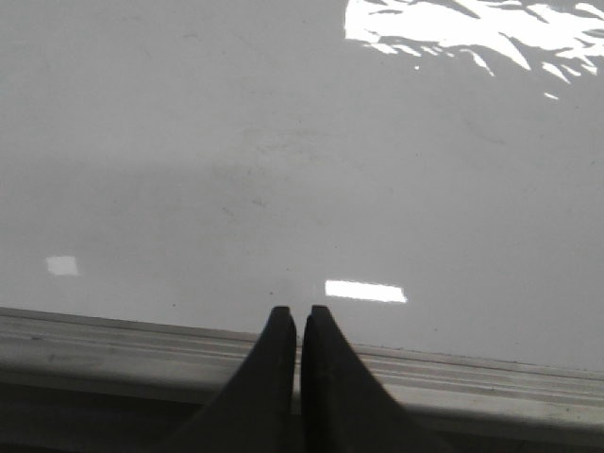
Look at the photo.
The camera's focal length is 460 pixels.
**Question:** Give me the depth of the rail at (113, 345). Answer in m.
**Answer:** approx. 0.159 m

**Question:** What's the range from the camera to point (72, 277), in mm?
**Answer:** approx. 168 mm

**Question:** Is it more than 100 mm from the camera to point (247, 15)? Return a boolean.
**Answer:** true

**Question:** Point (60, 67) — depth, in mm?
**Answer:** approx. 172 mm

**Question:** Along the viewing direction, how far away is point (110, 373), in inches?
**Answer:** approx. 6.1 in

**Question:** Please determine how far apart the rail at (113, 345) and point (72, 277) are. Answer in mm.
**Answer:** approx. 30 mm

